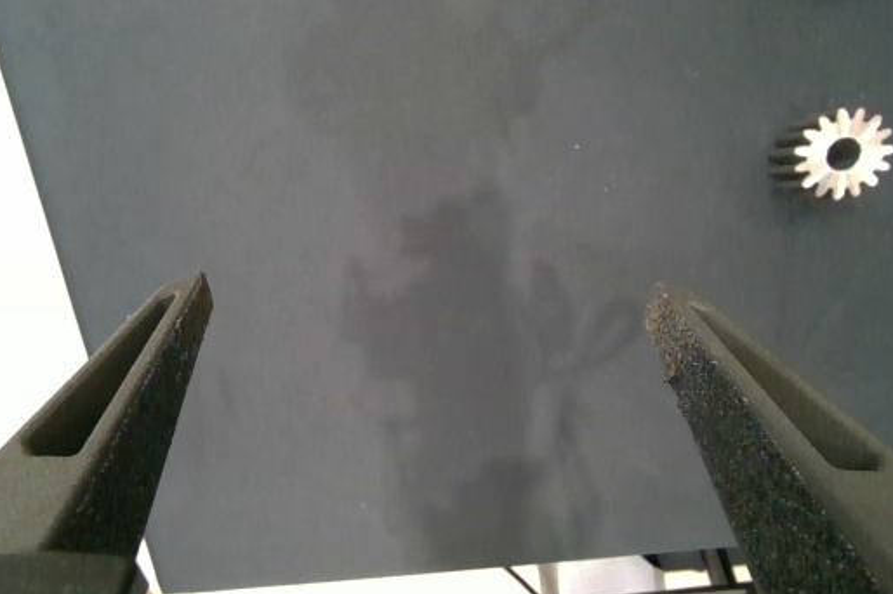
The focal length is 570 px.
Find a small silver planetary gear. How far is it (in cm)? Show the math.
Location: (827, 157)
Edge pixels: (816, 122), (853, 195)
Span in pixels = sqrt((853 - 816)**2 + (195 - 122)**2) = 82 px
Real span ~ 4.0 cm
Distance from the camera = focal length * real span / span in pixels = 570 * 4.0 / 82 = 27.8 cm
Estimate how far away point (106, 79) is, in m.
0.33
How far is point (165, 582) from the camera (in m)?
0.40
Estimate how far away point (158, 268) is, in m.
0.35
